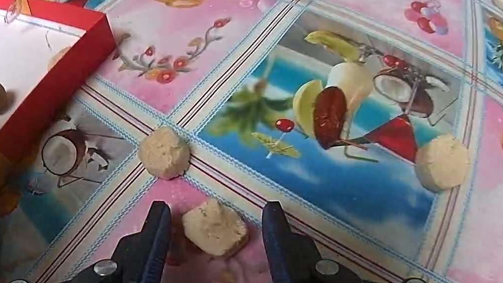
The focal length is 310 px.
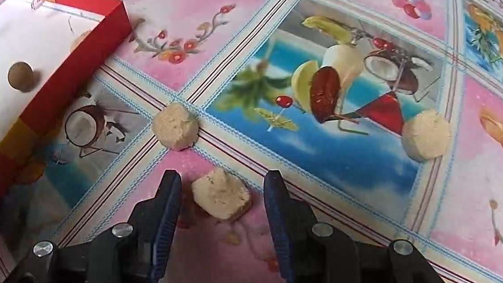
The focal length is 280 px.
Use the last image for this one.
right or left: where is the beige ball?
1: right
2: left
2
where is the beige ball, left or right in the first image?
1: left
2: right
1
